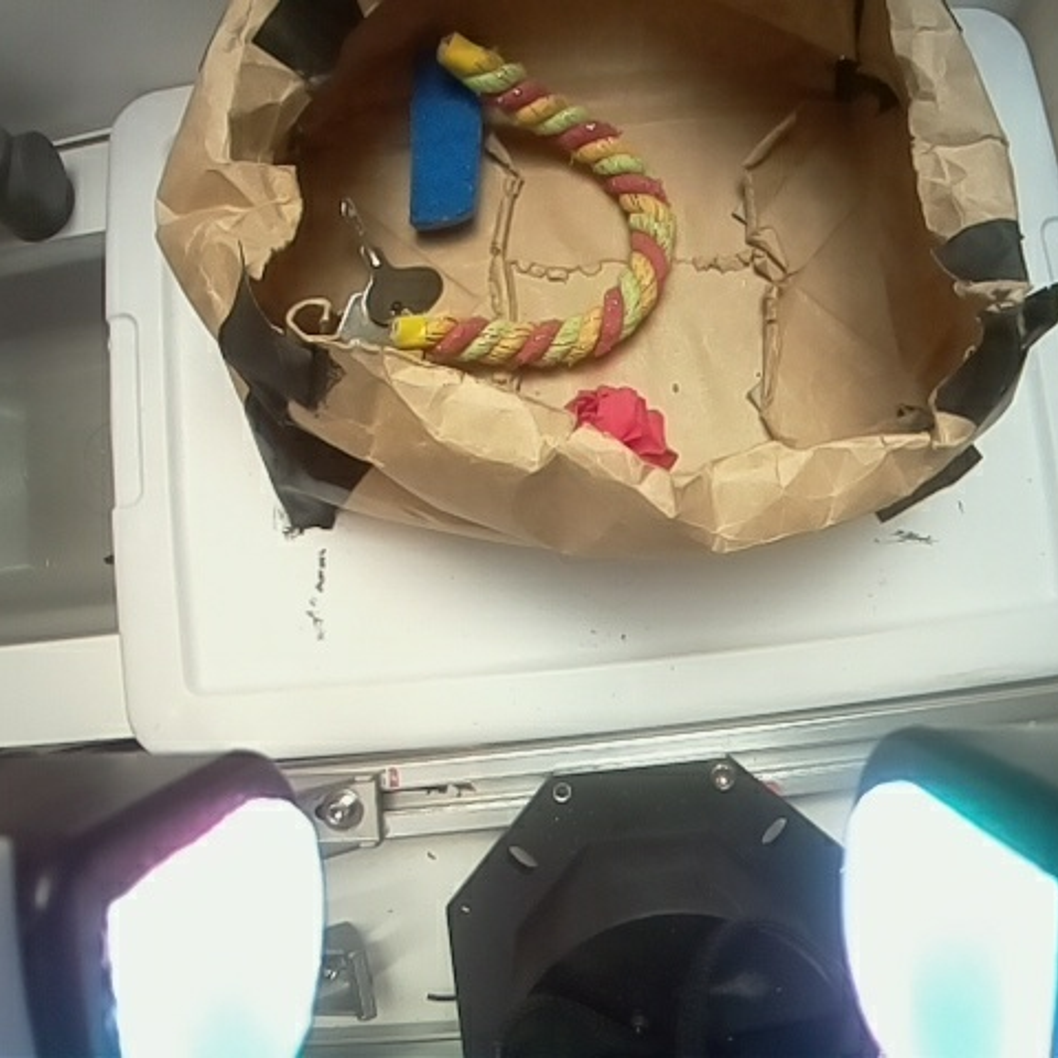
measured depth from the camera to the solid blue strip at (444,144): 294mm
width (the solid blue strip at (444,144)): 29mm
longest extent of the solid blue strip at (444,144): 64mm
